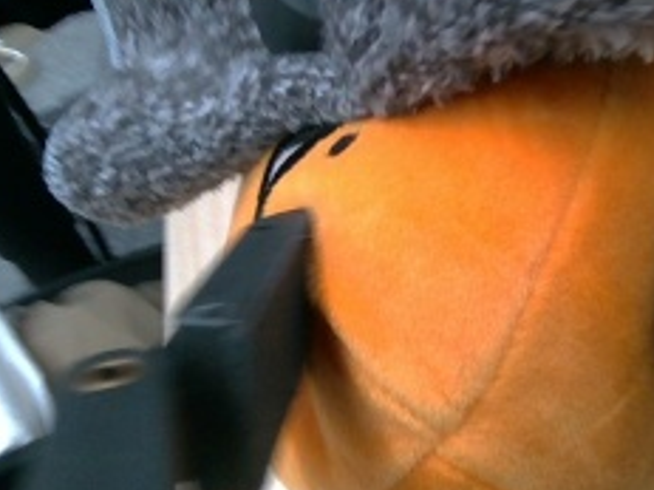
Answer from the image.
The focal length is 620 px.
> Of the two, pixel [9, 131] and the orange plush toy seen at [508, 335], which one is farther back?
pixel [9, 131]
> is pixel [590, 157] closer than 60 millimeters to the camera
No
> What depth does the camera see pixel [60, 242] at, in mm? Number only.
512
